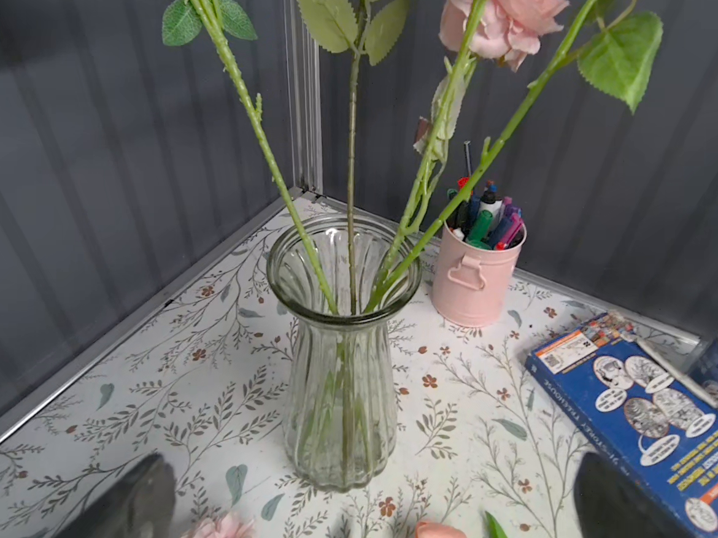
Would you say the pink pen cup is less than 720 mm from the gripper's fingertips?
Yes
